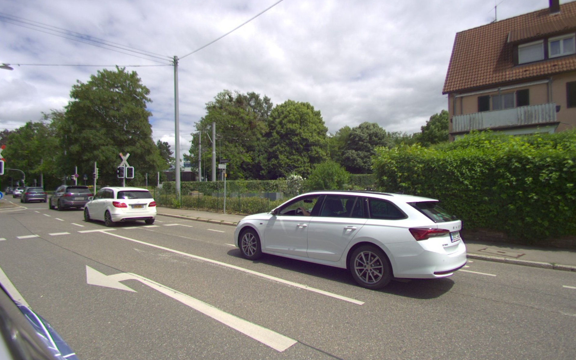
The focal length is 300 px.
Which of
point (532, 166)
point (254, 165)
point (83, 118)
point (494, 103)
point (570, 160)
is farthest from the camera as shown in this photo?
point (254, 165)

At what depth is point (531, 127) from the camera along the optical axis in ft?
46.7

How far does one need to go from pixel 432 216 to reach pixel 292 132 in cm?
4764

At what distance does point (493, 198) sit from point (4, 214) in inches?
938

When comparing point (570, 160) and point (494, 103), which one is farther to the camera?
point (494, 103)

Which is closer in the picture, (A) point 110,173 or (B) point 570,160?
(B) point 570,160

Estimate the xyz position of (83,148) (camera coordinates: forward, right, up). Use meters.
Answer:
(38.77, -26.50, 3.91)

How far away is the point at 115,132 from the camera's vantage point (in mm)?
39480

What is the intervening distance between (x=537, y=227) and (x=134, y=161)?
43829 millimetres

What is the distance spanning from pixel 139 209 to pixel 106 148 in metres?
32.7

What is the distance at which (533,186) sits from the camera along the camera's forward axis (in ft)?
25.1

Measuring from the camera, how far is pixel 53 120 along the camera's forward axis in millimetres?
54954

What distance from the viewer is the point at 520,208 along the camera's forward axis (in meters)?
7.84

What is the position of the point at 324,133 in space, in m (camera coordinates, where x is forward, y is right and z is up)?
(57.63, 6.96, 8.65)

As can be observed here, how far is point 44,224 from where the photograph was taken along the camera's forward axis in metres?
12.1

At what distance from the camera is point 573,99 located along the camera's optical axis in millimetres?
15297

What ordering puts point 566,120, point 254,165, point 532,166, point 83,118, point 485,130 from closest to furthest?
point 532,166 < point 485,130 < point 566,120 < point 83,118 < point 254,165

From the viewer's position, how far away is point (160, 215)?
40.0ft

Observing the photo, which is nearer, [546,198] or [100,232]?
[546,198]

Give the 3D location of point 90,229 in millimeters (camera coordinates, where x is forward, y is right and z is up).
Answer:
(10930, -7189, -1761)

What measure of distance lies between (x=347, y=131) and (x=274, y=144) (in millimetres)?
27239

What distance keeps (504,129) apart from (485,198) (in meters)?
8.87

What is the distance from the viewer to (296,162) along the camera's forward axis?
50131mm
